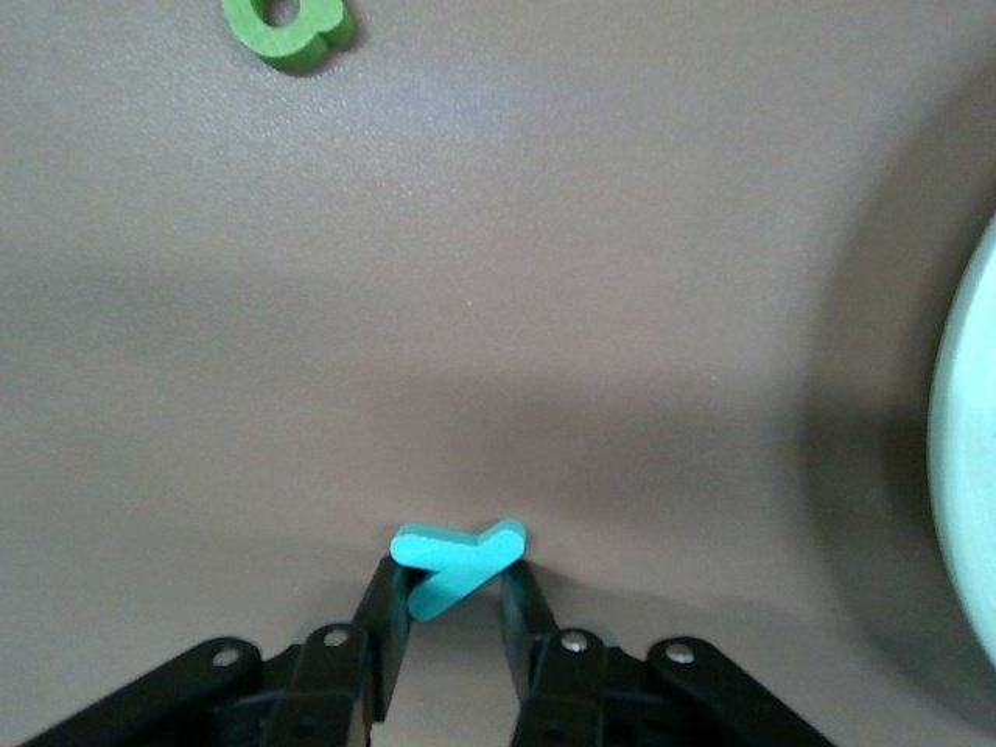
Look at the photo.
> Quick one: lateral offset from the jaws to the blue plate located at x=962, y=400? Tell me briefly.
9.9cm right to line up with the blue plate.
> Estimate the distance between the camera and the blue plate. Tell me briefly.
The blue plate sits about 11.4cm away.
